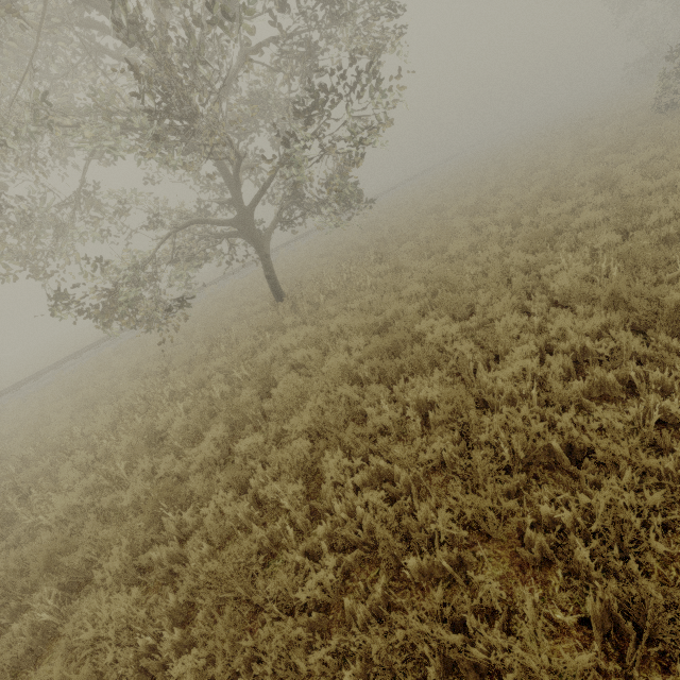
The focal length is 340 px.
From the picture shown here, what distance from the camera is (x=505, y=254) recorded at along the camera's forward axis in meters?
8.67

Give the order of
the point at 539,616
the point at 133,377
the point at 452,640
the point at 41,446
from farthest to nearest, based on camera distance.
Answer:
the point at 133,377
the point at 41,446
the point at 539,616
the point at 452,640

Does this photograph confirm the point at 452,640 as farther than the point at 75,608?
No

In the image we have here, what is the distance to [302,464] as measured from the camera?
15.4ft

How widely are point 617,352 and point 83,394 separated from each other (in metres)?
14.6

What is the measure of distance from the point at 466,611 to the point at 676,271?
19.8ft

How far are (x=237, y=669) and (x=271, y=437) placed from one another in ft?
9.75

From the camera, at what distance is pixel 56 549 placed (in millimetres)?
4848

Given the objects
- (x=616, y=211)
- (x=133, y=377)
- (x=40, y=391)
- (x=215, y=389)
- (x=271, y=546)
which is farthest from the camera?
(x=40, y=391)

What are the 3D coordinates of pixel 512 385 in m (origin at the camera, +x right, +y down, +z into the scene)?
(2.17, 0.57, 4.28)

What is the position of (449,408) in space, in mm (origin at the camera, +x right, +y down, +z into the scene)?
(1391, 867, 4301)

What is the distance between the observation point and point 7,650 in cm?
421

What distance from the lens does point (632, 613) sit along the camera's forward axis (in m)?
2.30

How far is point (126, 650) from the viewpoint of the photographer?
3.32m

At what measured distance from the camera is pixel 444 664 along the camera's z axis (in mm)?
2508

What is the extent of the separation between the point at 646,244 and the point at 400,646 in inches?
272

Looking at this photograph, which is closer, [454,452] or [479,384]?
[454,452]

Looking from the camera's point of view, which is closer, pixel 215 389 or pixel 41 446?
pixel 215 389

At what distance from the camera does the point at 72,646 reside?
3.80 metres

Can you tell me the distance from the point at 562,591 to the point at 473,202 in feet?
51.4

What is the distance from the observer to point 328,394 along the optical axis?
6230 millimetres
